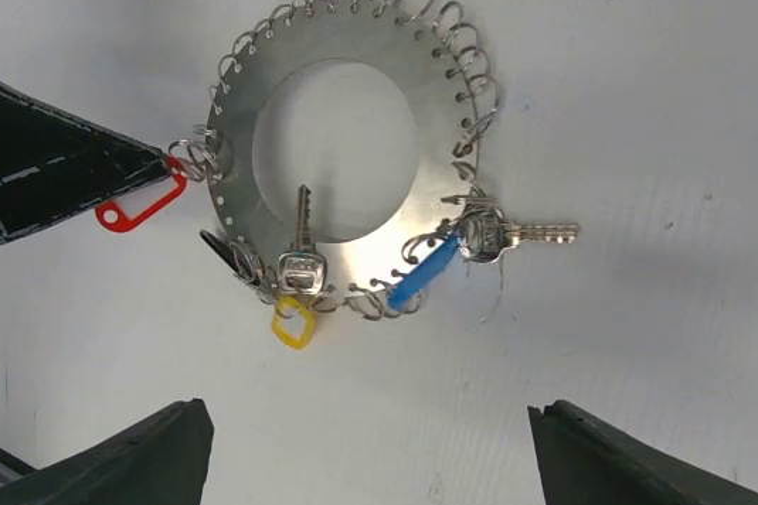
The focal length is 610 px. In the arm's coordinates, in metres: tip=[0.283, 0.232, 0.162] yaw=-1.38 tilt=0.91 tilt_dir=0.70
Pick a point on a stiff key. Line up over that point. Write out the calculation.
Stiff key: pixel (496, 235)
Where the gripper would land: (545, 345)
Gap right in the image ≈ -0.022 m
Gap up in the image ≈ 0.048 m
Image right, in the arm's axes = (cos(yaw), sin(yaw)) = (cos(-1.38), sin(-1.38)) = (0.190, -0.982)
Image up, in the arm's axes = (-sin(yaw), cos(yaw)) = (0.982, 0.190)
Move = gap right * image right + gap up * image up = -0.022 * (0.190, -0.982) + 0.048 * (0.982, 0.190) = (0.043, 0.031) m
New position = tip + move = (0.283, 0.232) + (0.043, 0.031) = (0.326, 0.263) m
Distance to move = sqrt(0.043^2 + 0.031^2) = 0.053 m
Lined up to begin with (within 0.02 m)? 0.053 >= 0.02, so no
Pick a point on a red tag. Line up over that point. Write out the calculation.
Red tag: pixel (116, 221)
Where the gripper would land: (545, 345)
Gap right in the image ≈ -0.219 m
Gap up in the image ≈ 0.060 m
Image right, in the arm's axes = (cos(yaw), sin(yaw)) = (cos(-1.38), sin(-1.38)) = (0.190, -0.982)
Image up, in the arm's axes = (-sin(yaw), cos(yaw)) = (0.982, 0.190)
Move = gap right * image right + gap up * image up = -0.219 * (0.190, -0.982) + 0.060 * (0.982, 0.190) = (0.017, 0.226) m
New position = tip + move = (0.283, 0.232) + (0.017, 0.226) = (0.300, 0.458) m
Distance to move = sqrt(0.017^2 + 0.226^2) = 0.227 m
Lined up to begin with (within 0.02 m)? 0.227 >= 0.02, so no
